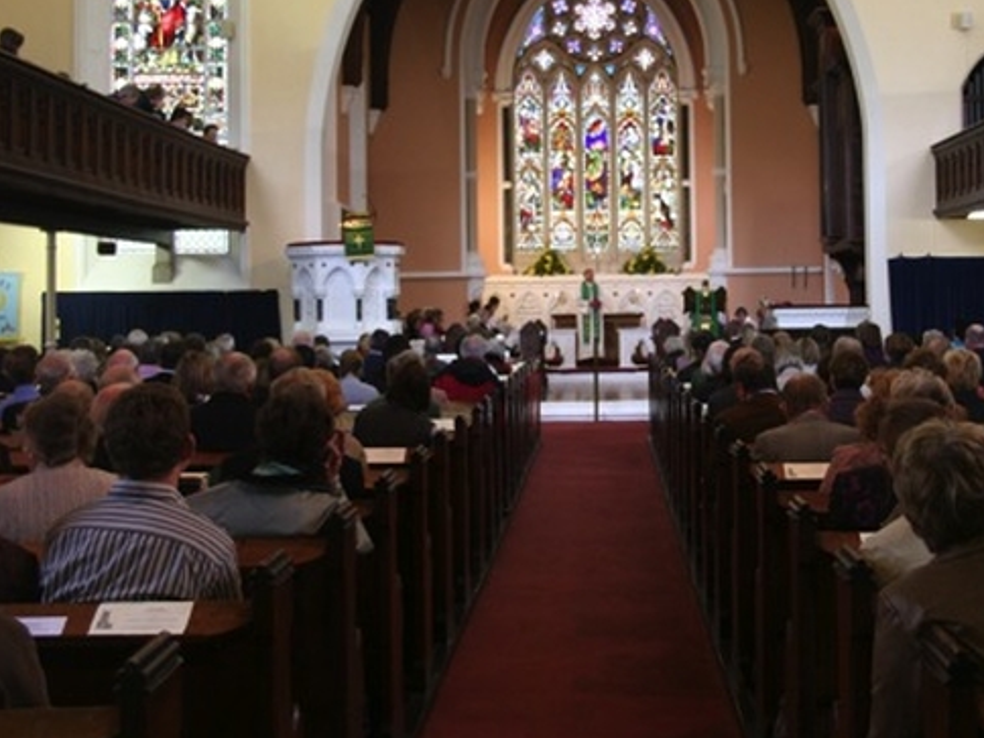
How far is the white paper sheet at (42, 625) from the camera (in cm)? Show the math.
Edges: (18, 621), (67, 620)
Real size ≈ 9.4 cm
Apparent size = √((67 − 18)² + (621 − 620)²) = 49 px
Focal length ≈ 1520 px
Distance = focal length × real size ÷ apparent size = 1520 × 9.4 ÷ 49 = 291.6 cm
